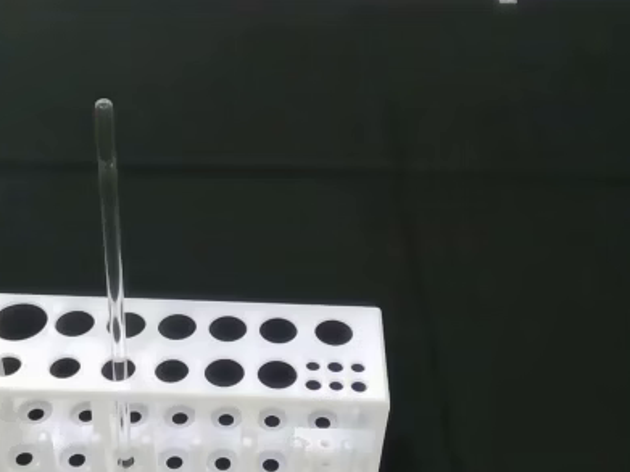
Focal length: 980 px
Of the two, the white test tube rack at column 176, row 418 and point column 464, row 87, the one nearest the camera is the white test tube rack at column 176, row 418.
Measured in 3D, the distance from point column 182, row 229 to the white test tube rack at column 176, row 418 is 23.7 centimetres.
Point column 319, row 440 sits 55.1 centimetres from the camera.
Point column 221, row 295 appears at a camera distance of 69.4 centimetres.
Point column 186, row 213 has a depth from the camera of 75.7 centimetres.
From the viewpoint of this photo, point column 621, row 113 is 90.7 centimetres away.
